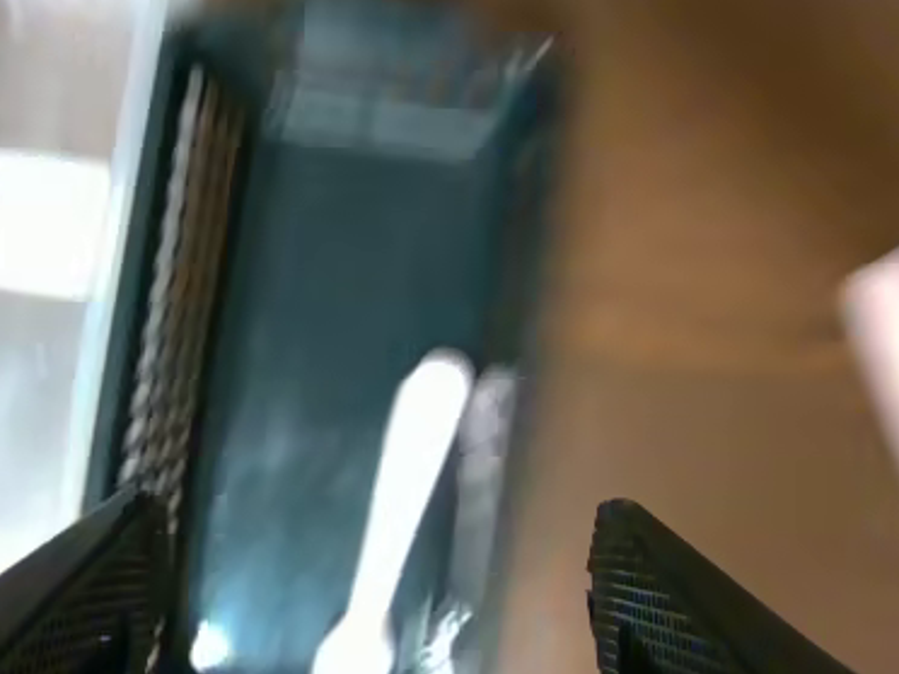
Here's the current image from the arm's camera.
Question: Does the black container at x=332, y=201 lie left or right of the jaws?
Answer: left

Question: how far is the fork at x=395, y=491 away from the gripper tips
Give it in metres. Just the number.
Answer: 0.233

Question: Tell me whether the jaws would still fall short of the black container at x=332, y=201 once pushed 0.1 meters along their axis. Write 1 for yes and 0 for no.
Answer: 1

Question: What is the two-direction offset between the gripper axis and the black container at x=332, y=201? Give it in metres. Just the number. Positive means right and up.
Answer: -0.019, -0.039

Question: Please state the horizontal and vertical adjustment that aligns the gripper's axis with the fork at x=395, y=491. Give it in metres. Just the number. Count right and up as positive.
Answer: 0.007, -0.144

